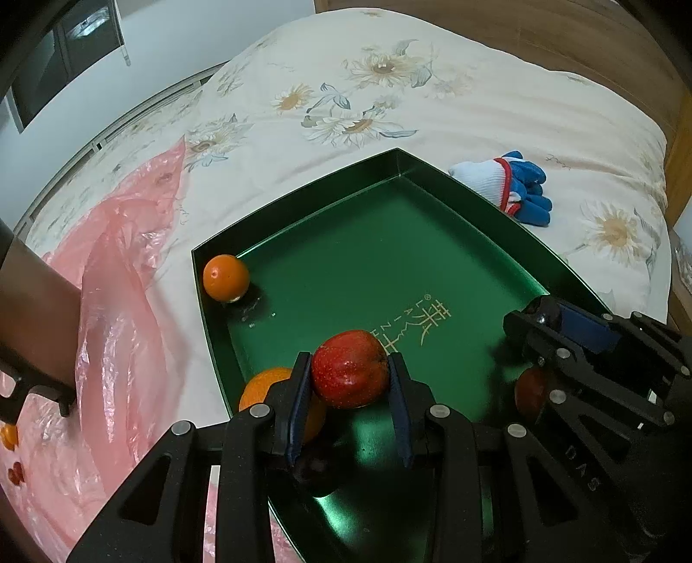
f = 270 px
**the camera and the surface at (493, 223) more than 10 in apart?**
no

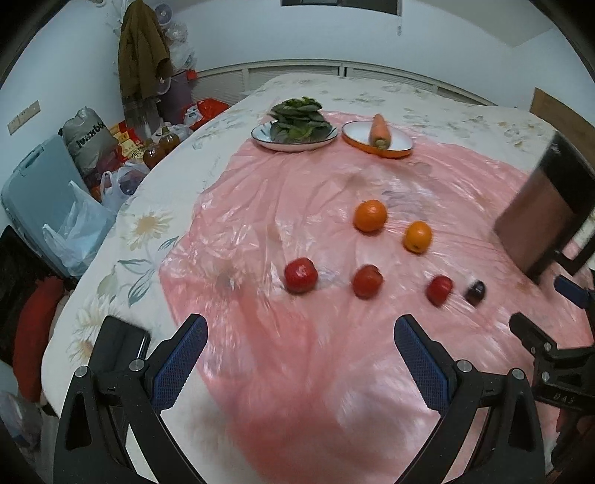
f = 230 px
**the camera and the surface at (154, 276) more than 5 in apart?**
yes

